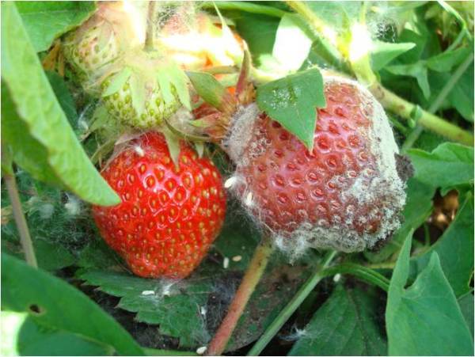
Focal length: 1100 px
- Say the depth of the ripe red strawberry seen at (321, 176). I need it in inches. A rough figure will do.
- It's roughly 9 in from the lens.
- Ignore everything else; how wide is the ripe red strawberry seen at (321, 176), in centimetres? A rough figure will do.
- Maybe 3 cm.
